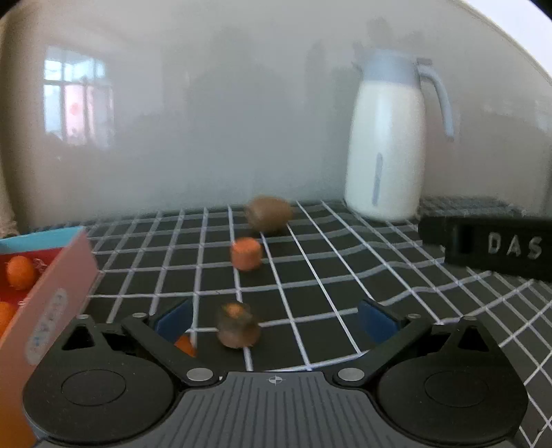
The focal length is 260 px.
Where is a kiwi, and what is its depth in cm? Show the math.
Position in the image: (269, 214)
Edge pixels: (245, 213), (292, 216)
Size in pixels = √((292 - 245)² + (216 - 213)²) = 47 px
Real size ≈ 6.0 cm
Depth = focal length × real size / size in pixels = 260 × 6.0 / 47 = 33.2 cm
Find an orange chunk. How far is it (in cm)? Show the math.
Position in the image: (246, 253)
Edge pixels: (247, 237), (247, 271)
Size in pixels = 271 - 237 = 34 px
Real size ≈ 3.6 cm
Depth = focal length × real size / size in pixels = 260 × 3.6 / 34 = 27.5 cm
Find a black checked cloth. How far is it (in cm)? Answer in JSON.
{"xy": [310, 275], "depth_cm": 25.2}
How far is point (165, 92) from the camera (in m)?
0.349
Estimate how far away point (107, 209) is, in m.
0.409
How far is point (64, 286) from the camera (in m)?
0.160
